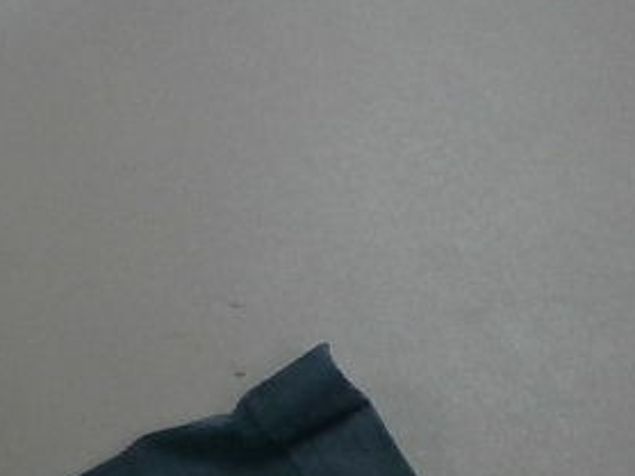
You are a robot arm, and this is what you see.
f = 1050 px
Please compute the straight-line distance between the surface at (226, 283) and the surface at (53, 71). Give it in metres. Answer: 0.104 metres
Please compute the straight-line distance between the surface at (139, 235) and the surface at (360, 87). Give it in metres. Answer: 0.085 metres
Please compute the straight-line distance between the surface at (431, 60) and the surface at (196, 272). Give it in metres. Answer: 0.105 metres
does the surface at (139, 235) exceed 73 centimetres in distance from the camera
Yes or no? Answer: No
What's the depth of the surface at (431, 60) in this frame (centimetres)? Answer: 33.7 centimetres
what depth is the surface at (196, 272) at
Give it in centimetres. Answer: 29.4 centimetres
